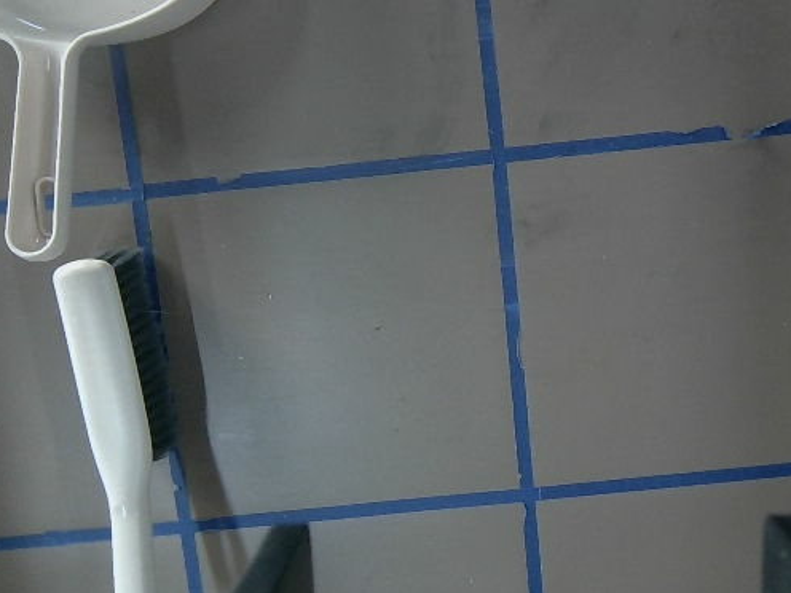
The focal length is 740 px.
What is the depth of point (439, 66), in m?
0.485
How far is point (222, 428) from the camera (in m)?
0.515
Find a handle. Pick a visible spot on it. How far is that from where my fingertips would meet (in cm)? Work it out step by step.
Where the fingertips would meet: pixel (534, 539), depth ≈ 16.0 cm
Handle: pixel (48, 64), depth ≈ 43.9 cm
Forward = object depth − fingertip depth = 43.9 − 16.0 = 27.9 cm
Right of the fingertips ≈ -27.1 cm
Down from the fingertips ≈ -17.9 cm
Total distance = √(forward² + right² + down²) = √(27.9² + (-27.1)² + (-17.9)²) = 42.8 cm
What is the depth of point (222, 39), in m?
0.483
